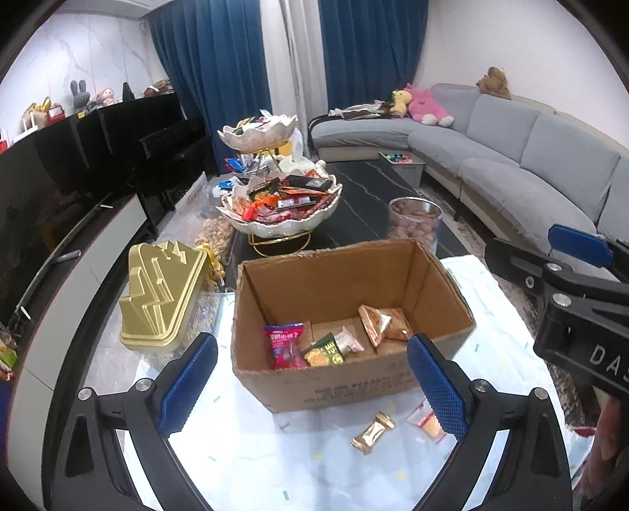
> Give me the range from the camera to point <374, 264>. Report lengths in m. Round it.
0.3 metres
> From the camera's point of view, is point <436, 113> more than 1 metre away?
yes
> What's the range from the camera to point <393, 125>? Report lengths in m. Round it.
1.6 metres
> distance camera point <471, 217>
Report lengths in m. Round it.
1.2 metres
> Estimate how far from the lens point <368, 421> is. Report lengths in m. Round it.
0.3 metres
> between point <225, 309> and point <395, 87> which is further from camera
point <395, 87>
> need distance point <436, 113> to point <368, 421>
Report lengths in m. Round it.
2.4 metres
